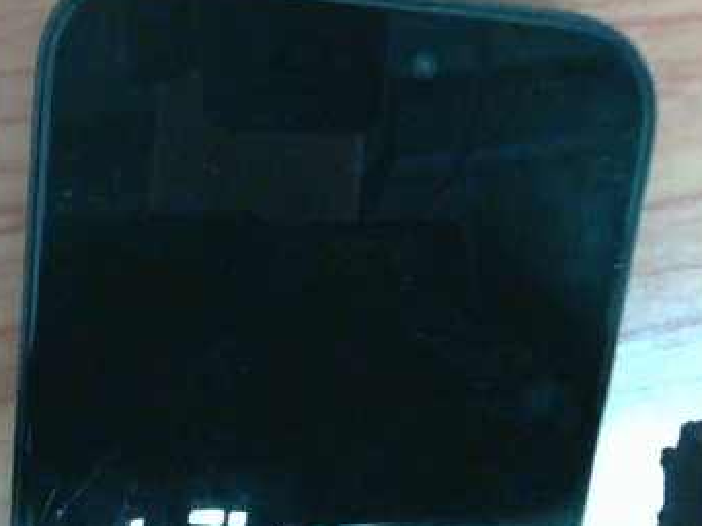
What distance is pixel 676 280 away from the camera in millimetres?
112

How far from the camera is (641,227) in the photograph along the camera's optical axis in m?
0.109

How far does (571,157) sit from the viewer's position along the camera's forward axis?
94 mm

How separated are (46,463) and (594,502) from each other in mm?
74

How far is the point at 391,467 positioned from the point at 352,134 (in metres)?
0.041

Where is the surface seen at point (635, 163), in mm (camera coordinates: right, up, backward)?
(33, 12, -95)

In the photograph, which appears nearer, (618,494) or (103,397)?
(103,397)

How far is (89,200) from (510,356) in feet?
0.172

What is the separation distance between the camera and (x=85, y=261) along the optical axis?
89 mm

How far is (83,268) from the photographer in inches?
3.50

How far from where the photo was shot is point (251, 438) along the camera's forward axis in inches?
3.82

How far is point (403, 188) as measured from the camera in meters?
0.092

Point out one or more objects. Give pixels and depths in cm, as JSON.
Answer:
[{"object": "black phone", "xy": [323, 259], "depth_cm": 9.3}]

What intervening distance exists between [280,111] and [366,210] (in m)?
0.015

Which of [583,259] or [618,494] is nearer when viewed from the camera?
[583,259]

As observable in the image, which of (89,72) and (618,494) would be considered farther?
(618,494)

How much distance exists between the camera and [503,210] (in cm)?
9.4

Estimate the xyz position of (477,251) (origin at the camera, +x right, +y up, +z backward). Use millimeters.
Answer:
(15, 1, -95)
